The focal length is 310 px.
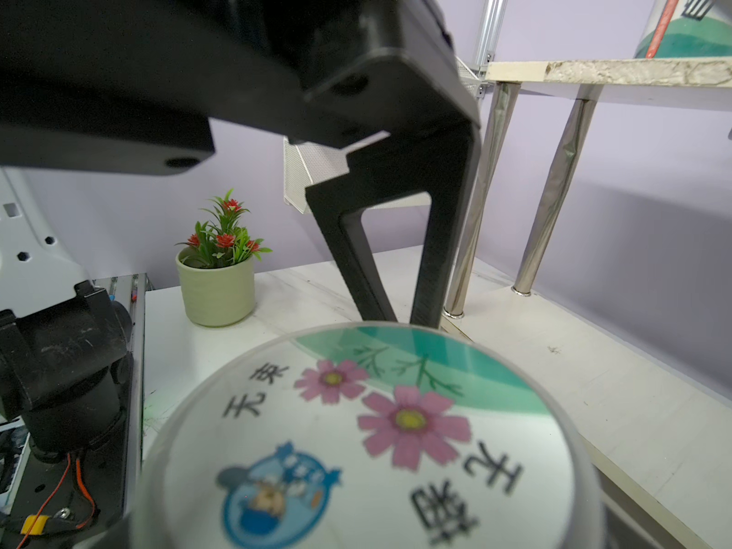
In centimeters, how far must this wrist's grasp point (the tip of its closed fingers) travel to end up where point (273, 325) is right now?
40.6

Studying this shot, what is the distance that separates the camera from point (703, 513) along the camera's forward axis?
0.802ft

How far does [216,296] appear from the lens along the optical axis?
0.425m

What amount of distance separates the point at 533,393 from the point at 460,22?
823mm

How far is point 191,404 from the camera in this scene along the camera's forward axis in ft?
0.215

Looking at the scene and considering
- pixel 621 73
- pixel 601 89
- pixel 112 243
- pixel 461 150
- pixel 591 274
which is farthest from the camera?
pixel 591 274

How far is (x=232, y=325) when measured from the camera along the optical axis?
46.3 cm

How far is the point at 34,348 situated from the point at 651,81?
0.461m

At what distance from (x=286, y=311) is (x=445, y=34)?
0.470 m

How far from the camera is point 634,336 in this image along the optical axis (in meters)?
0.567

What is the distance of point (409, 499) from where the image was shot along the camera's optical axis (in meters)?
0.045

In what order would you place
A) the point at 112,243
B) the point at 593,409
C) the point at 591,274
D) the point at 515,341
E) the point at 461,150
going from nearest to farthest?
the point at 461,150
the point at 593,409
the point at 515,341
the point at 112,243
the point at 591,274

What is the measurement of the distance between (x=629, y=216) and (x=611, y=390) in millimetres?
349

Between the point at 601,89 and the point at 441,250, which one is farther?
the point at 601,89

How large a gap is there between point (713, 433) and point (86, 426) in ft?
1.964

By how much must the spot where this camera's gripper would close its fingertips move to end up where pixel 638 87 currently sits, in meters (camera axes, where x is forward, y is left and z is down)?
(0.125, -0.198, -0.175)

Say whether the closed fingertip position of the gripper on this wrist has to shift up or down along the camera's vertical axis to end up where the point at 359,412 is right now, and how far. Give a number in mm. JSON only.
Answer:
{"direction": "up", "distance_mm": 23}

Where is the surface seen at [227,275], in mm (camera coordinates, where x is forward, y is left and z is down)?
(418, 189, 1)

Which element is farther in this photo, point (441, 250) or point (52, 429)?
point (52, 429)

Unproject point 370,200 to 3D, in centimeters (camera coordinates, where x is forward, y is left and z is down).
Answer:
(10.8, -0.2, -2.4)

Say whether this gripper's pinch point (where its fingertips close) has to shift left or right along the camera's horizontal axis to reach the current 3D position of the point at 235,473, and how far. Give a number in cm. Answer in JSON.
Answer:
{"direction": "left", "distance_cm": 2.1}

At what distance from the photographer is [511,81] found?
11.43 inches

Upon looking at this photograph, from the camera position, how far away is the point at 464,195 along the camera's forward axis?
9.2 cm

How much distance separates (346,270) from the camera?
0.385 feet

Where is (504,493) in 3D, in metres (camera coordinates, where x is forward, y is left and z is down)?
(0.046, -0.020, 0.030)

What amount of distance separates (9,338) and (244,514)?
10.84 inches

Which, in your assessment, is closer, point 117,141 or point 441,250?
point 117,141
